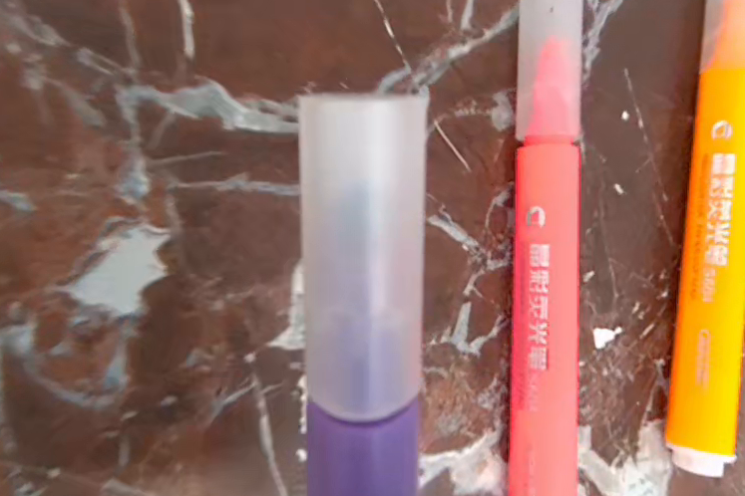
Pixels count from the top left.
Query: in the frame, does the translucent cap at (360,133) sit left or right of the orange marker pen at (705,373)? Answer in JSON.
Result: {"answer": "left"}
Query: On the screen, which way vertically is the translucent cap at (360,133) from the orange marker pen at (705,373)? Up or down? Answer in JSON.
Result: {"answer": "up"}
Query: If the gripper picked up the orange marker pen at (705,373), would it bring it closer to the camera or farther from the camera to place it at the translucent cap at (360,133)? Answer in JSON.
Result: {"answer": "closer"}
Query: Hey, can you tell me if the translucent cap at (360,133) is narrower than 1.3 inches? Answer in JSON.
Result: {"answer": true}
